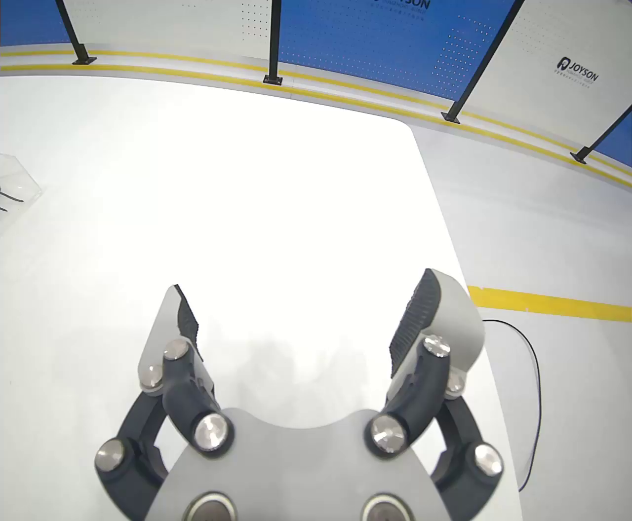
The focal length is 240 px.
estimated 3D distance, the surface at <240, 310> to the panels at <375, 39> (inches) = 78
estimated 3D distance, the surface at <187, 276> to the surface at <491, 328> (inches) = 54
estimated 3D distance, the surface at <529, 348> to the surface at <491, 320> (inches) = 8
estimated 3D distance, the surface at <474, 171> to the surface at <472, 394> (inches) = 77
